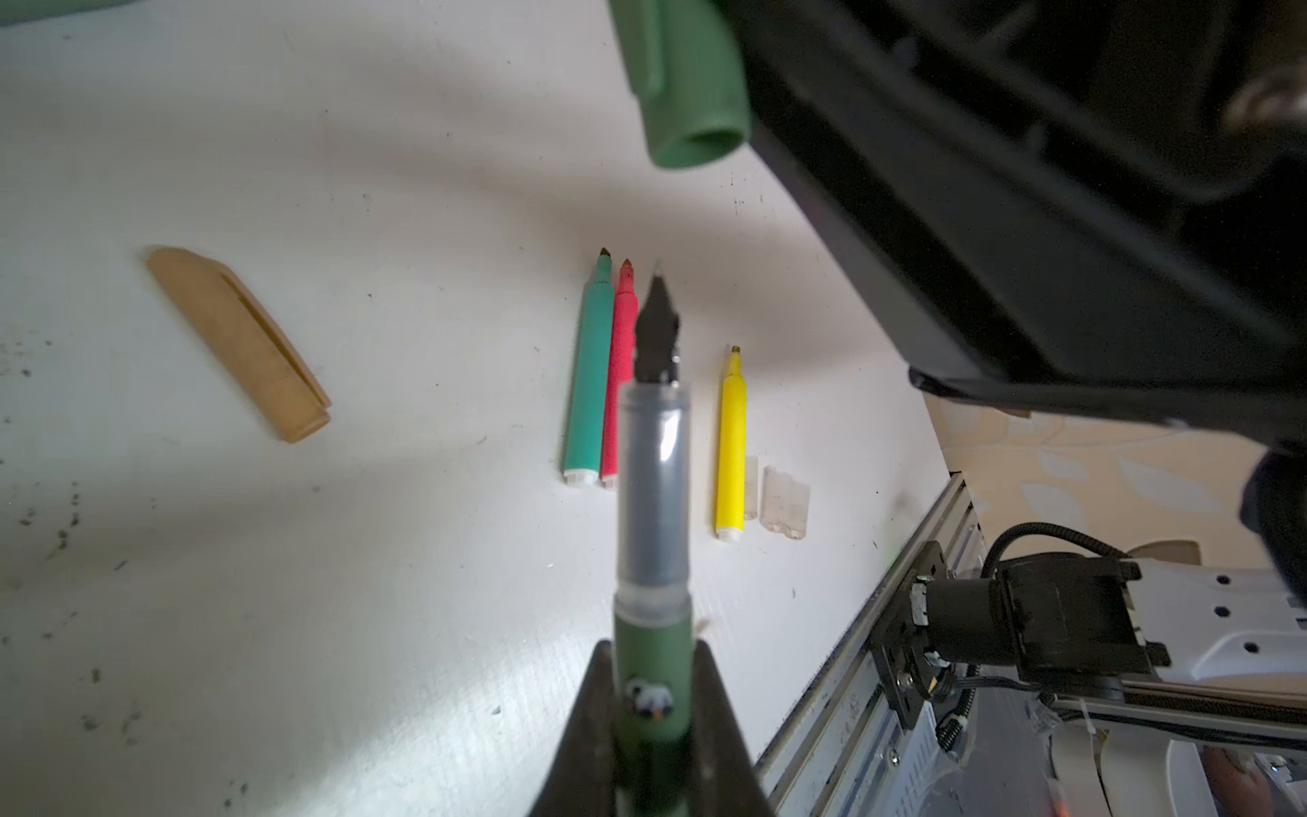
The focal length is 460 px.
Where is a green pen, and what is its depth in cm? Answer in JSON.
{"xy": [583, 455], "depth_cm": 19.7}
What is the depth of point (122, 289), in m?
0.123
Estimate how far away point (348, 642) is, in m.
0.136
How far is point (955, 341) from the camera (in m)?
0.070
